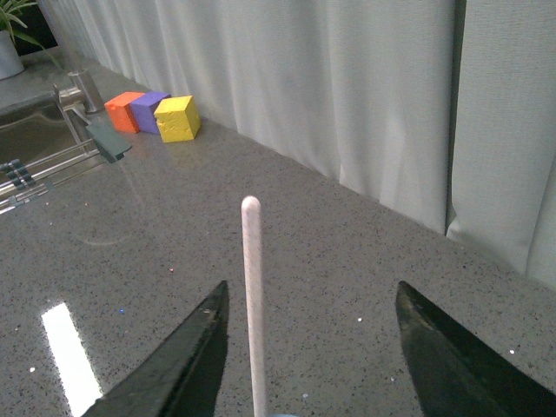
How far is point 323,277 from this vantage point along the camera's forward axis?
0.36 metres

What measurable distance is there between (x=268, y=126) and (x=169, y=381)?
518 millimetres

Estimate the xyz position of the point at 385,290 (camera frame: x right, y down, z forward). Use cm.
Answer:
(10.5, 7.7, 33.9)

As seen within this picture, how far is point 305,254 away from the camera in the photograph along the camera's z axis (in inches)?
15.33

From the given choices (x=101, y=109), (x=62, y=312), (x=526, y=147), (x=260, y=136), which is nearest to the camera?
(x=526, y=147)

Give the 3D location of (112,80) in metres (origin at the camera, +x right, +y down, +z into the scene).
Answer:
(-0.491, -0.392, 1.016)

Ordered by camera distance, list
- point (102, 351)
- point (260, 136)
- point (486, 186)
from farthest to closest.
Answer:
point (260, 136) > point (102, 351) > point (486, 186)

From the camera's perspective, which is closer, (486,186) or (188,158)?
(486,186)

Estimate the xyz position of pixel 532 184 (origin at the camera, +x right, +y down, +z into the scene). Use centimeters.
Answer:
(20.8, -2.3, 28.0)

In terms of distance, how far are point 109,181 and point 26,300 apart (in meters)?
0.24

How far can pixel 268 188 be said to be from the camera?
1.633ft

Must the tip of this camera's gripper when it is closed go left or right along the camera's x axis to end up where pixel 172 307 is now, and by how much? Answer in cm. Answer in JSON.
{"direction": "left", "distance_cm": 11.6}

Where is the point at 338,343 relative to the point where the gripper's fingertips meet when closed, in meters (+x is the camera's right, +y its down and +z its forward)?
(0.045, 0.092, 0.201)

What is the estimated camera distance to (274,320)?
0.33m

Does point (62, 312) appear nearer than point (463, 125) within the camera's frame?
No

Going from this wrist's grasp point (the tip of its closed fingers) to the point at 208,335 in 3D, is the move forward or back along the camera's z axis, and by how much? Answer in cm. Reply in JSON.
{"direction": "back", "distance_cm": 2.5}

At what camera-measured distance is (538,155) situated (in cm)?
26.1

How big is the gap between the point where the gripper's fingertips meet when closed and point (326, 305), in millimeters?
246

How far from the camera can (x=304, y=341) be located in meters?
0.31

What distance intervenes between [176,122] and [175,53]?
160 millimetres

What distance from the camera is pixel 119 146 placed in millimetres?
660

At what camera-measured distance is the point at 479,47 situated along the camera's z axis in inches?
9.27

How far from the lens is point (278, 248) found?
40.2 cm

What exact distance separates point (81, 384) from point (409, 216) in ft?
1.24

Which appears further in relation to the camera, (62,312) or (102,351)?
(62,312)

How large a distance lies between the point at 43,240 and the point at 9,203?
0.527ft
